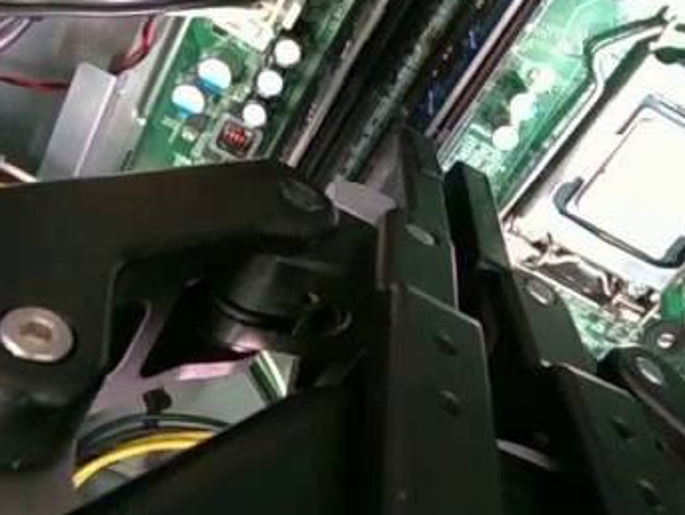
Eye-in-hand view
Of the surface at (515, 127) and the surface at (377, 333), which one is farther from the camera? surface at (515, 127)
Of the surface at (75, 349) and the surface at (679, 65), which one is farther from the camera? surface at (679, 65)
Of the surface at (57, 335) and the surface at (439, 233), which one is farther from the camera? surface at (439, 233)
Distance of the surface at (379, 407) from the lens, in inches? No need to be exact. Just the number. 3
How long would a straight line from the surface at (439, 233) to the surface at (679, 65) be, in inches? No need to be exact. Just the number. 4
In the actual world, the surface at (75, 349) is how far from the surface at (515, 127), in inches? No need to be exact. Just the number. 6
